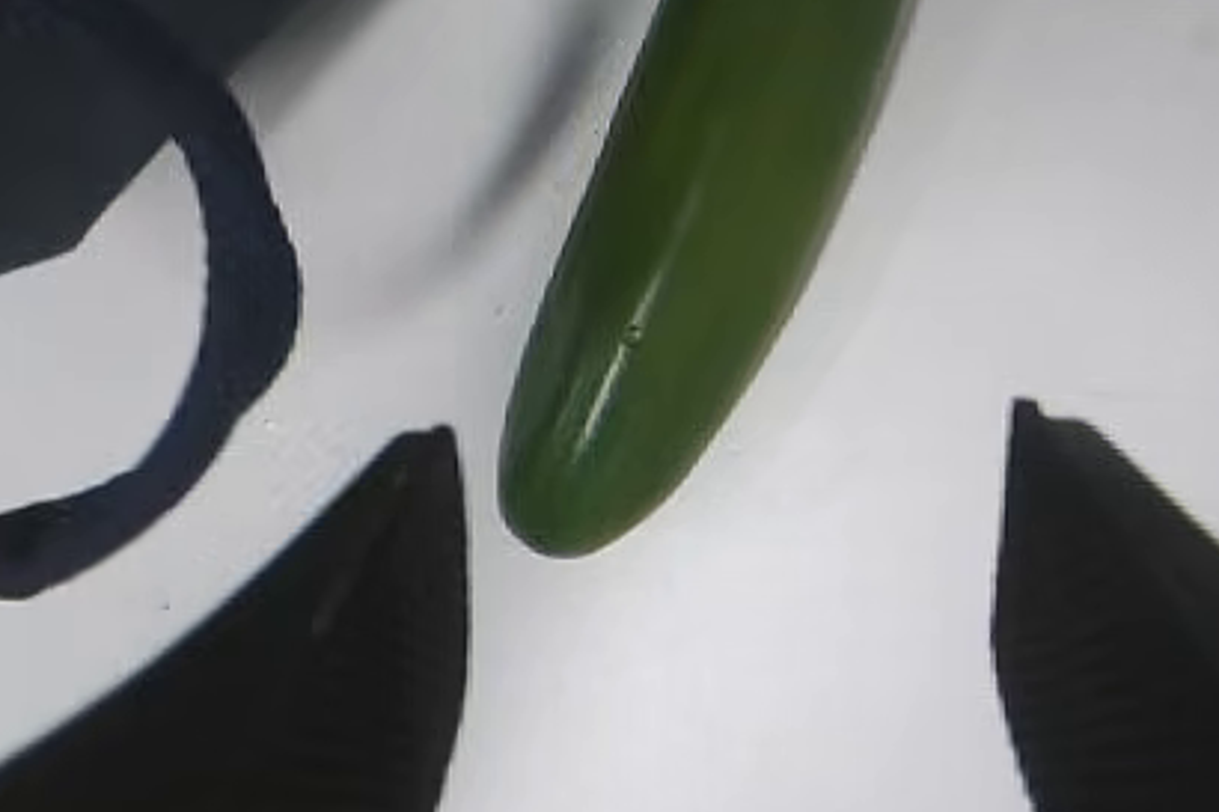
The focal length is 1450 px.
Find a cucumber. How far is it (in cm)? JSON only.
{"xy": [735, 135], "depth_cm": 27.1}
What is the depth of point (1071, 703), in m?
0.102
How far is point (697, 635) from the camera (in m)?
0.327
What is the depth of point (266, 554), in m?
0.348
